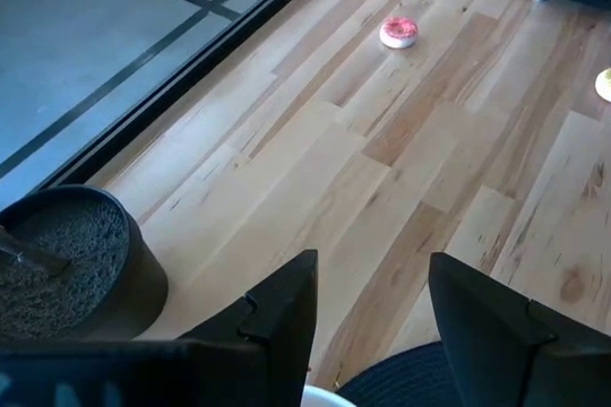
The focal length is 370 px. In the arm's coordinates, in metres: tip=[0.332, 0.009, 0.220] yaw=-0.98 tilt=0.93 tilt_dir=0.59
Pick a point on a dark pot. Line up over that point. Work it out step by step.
Dark pot: at (61, 266)
Spot straight below the gripper: (363, 381)
Gap right in the image ≈ -0.216 m
Gap up in the image ≈ 0.063 m
Image right, in the arm's axes = (cos(yaw), sin(yaw)) = (cos(-0.98), sin(-0.98)) = (0.557, -0.830)
Image up, in the arm's axes = (-sin(yaw), cos(yaw)) = (0.830, 0.557)
Move = gap right × image right + gap up × image up = -0.216 × (0.557, -0.830) + 0.063 × (0.830, 0.557) = (-0.068, 0.214) m
New position = tip + move = (0.332, 0.009) + (-0.068, 0.214) = (0.264, 0.223) m
Distance to move = √((-0.068)² + 0.214²) = 0.225 m
Already lined up (within 0.02 m)? 0.225 ≥ 0.02, so no
